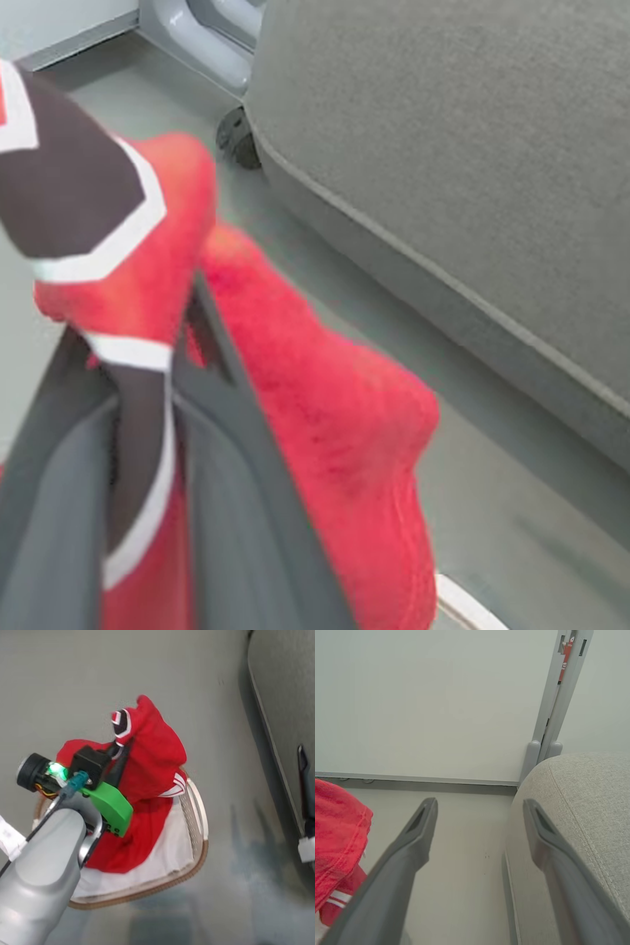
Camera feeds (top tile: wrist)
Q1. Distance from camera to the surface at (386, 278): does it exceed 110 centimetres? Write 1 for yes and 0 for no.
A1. 0

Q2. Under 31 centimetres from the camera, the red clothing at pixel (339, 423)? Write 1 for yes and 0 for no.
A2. 1

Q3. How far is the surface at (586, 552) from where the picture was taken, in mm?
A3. 534 millimetres

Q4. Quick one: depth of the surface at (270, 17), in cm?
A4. 47.4 centimetres

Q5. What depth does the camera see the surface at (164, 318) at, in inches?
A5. 3.4 inches

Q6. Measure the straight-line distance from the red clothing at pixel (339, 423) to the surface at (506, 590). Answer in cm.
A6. 40.8 centimetres

